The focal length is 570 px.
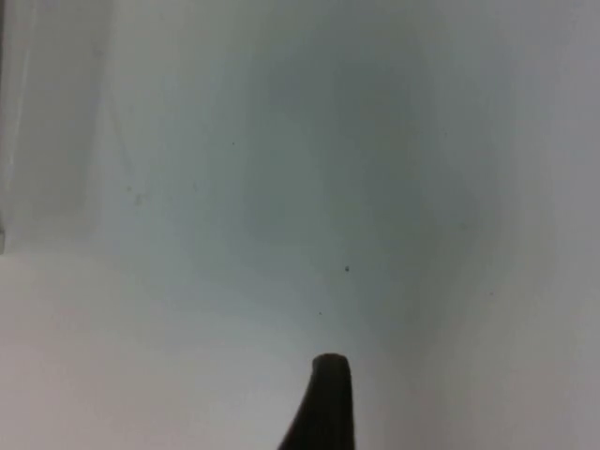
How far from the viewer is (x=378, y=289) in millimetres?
288

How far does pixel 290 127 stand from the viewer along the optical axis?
29.0 centimetres

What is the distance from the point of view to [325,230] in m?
0.289

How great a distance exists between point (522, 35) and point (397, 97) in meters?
0.070

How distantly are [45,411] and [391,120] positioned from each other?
0.226 m

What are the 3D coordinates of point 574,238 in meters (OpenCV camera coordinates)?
(0.137, -0.001, 0.287)

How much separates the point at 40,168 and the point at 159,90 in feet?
0.235

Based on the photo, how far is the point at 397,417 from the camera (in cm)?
28.6

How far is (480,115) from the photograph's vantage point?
289 mm

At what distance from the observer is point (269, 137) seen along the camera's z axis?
0.951 ft

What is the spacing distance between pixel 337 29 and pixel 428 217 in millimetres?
105

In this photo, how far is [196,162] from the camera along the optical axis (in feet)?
0.951

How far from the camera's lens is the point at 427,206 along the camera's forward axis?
28.8 centimetres

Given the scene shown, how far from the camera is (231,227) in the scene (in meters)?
0.289

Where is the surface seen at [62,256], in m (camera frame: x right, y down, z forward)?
(-0.119, 0.008, 0.289)

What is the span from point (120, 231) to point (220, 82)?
0.091 metres

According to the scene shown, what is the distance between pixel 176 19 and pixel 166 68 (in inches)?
1.01

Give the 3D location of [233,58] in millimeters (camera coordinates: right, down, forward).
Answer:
(-33, -93, 291)
